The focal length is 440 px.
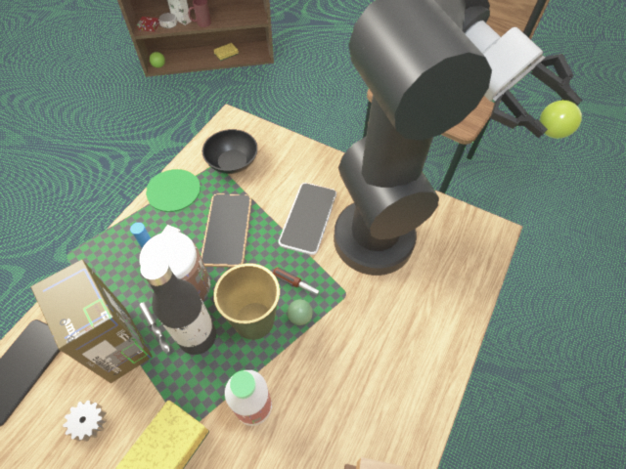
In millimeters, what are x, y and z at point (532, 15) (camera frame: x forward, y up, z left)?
(1505, 746, -746)

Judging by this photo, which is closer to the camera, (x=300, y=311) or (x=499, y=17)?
(x=300, y=311)

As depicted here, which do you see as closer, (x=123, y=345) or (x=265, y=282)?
(x=123, y=345)

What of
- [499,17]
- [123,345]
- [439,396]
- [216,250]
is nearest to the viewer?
[123,345]

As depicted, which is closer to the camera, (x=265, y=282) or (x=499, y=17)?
(x=265, y=282)

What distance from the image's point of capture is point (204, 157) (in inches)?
33.24

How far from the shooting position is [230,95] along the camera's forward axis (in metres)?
2.33

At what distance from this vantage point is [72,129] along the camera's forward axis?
218.3 centimetres

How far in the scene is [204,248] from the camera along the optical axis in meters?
0.77

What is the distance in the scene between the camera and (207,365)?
2.199 feet

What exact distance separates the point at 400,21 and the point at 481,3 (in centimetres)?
33.4

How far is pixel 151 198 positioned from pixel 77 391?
35.0 cm

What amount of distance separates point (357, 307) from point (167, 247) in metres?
0.31

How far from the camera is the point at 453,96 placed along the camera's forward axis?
0.45 metres

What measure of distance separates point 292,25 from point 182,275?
2.42 metres

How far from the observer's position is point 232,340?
69.2 centimetres

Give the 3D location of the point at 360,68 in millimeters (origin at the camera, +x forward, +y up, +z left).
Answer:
(494, 185, -53)

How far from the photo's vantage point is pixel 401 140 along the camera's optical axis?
0.52m

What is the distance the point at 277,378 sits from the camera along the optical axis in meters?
0.66

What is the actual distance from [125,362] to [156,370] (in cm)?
5.0

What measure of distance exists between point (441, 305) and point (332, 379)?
0.718ft

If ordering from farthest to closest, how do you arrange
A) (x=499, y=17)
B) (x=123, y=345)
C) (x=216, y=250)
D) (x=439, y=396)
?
(x=499, y=17)
(x=216, y=250)
(x=439, y=396)
(x=123, y=345)

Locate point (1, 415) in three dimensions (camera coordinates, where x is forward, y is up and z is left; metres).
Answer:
(0.622, -0.255, 0.437)
